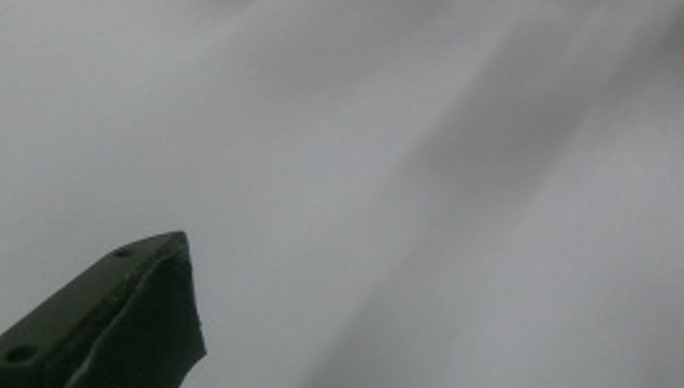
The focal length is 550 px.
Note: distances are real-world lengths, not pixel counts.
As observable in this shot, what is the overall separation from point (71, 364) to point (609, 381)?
0.468 ft

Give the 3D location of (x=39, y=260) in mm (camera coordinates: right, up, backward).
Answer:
(-89, -20, -170)

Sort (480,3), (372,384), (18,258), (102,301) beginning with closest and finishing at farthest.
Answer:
(102,301) < (372,384) < (18,258) < (480,3)

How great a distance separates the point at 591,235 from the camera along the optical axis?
0.18 m

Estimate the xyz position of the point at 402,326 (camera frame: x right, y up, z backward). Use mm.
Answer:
(18, -39, -159)

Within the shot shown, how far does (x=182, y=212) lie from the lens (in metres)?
0.18

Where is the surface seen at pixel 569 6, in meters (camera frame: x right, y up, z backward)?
(0.103, 0.085, -0.242)

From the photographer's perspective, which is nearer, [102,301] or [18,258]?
[102,301]

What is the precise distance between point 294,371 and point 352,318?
0.02 metres

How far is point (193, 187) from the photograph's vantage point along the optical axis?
0.18 metres

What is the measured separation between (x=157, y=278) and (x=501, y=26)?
0.20m

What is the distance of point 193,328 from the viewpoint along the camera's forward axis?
9.3 centimetres

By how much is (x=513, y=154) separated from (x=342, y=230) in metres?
0.07

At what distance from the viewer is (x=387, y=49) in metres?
0.22

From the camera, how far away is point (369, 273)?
0.17m

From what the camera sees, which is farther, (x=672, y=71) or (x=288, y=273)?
(x=672, y=71)

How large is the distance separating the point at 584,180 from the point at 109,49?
0.604ft

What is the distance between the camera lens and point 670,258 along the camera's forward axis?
173mm

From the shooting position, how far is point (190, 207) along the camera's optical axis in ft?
0.59

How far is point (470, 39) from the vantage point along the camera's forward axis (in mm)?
228

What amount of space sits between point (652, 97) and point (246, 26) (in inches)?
6.59

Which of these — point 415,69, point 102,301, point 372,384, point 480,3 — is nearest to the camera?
point 102,301

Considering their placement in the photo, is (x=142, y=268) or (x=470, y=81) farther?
(x=470, y=81)
